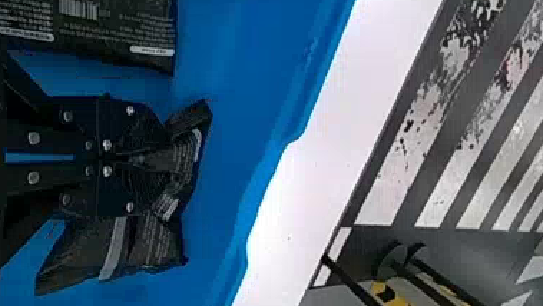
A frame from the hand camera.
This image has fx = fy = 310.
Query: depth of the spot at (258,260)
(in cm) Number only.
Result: 32
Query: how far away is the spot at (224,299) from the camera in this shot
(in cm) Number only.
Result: 20
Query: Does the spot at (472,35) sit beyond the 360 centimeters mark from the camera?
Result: No
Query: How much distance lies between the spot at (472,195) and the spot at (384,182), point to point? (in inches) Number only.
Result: 52
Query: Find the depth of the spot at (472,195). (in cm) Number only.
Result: 261
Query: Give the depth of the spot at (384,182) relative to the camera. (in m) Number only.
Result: 1.82
